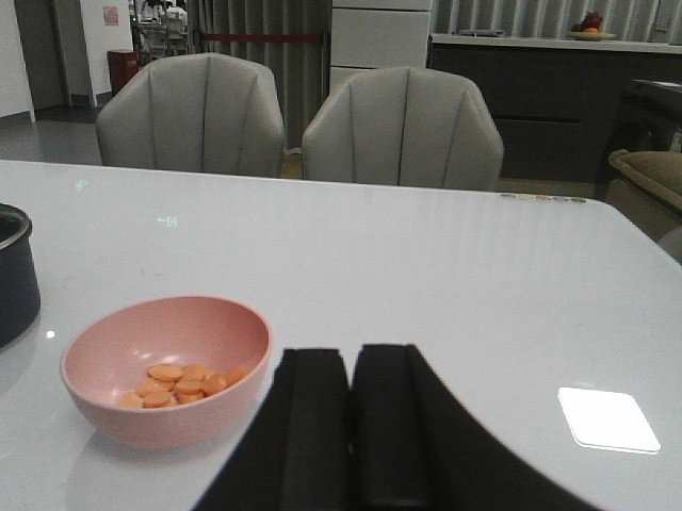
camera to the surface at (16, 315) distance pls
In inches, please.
around 17.5 in
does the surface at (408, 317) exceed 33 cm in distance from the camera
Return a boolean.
true
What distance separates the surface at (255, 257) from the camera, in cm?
around 62.2 cm
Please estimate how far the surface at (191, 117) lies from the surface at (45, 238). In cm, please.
around 79.9 cm
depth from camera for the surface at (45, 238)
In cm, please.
around 65.0 cm
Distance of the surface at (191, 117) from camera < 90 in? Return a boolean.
true
